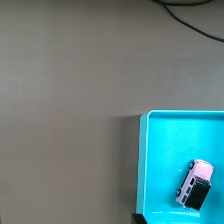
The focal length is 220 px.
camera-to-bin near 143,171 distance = 47.0 cm
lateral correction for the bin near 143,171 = right
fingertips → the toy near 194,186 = 44.6 cm
